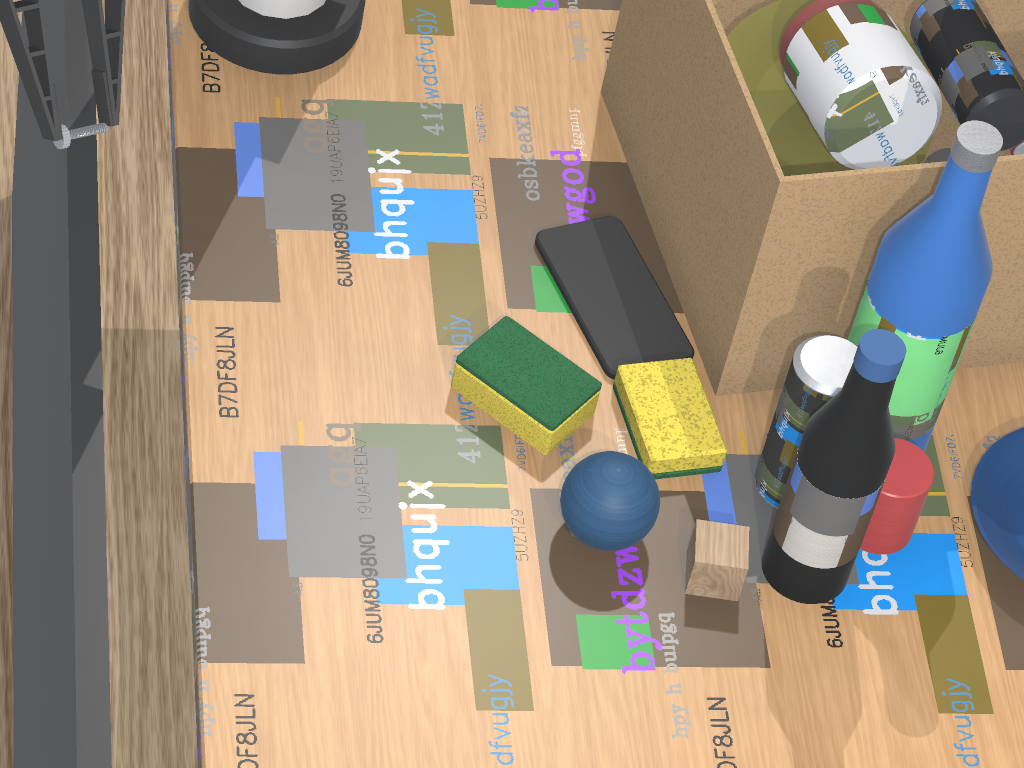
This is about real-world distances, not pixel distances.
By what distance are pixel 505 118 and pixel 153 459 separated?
2.881ft

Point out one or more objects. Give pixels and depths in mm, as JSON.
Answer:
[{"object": "cube", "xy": [717, 560], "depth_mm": 2281}, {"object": "ball", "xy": [610, 501], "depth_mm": 2270}]

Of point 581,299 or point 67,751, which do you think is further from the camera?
point 581,299

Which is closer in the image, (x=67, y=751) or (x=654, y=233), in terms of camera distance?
(x=67, y=751)

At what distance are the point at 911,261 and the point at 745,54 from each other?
0.296 metres

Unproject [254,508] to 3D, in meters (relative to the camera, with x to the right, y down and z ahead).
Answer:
(-0.171, 0.083, 2.297)

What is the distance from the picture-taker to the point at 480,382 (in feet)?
7.754

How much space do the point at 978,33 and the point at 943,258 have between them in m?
0.252

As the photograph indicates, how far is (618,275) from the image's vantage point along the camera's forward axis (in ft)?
8.106

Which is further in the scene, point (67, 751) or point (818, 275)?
point (818, 275)

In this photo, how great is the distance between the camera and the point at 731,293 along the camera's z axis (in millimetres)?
2368

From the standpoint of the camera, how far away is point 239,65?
2.555 metres

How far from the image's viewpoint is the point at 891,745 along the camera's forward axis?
225.0 centimetres

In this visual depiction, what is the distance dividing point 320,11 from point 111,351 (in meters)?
0.918

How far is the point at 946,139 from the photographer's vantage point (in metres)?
2.618

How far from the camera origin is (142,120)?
361.8cm

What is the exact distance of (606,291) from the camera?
8.067ft

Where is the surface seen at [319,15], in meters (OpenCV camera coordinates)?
(-0.143, -0.273, 2.558)
